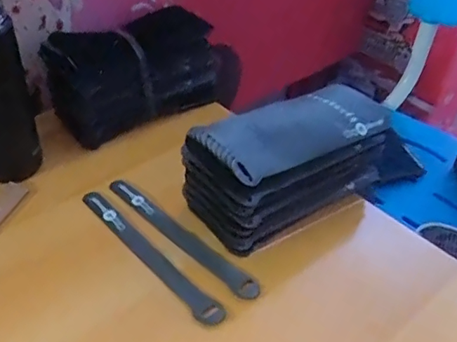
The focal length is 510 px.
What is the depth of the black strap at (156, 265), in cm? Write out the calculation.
Endpoints: (89, 193), (220, 323)
Physical size ≈ 17.3 cm
Size in pixels = √((220 - 89)² + (323 - 193)²) = 185 px
Distance from the camera = focal length · physical size / size in pixels = 510 · 17.3 / 185 = 47.7 cm
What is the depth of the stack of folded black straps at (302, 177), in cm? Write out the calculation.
Endpoints: (187, 206), (391, 112)
Physical size ≈ 21.9 cm
Size in pixels = √((391 - 187)² + (206 - 112)²) = 225 px
Distance from the camera = focal length · physical size / size in pixels = 510 · 21.9 / 225 = 49.6 cm
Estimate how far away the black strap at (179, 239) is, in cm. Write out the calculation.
Endpoints: (111, 184), (258, 296)
Physical size ≈ 18.0 cm
Size in pixels = √((258 - 111)² + (296 - 184)²) = 185 px
Distance from the camera = focal length · physical size / size in pixels = 510 · 18.0 / 185 = 49.6 cm
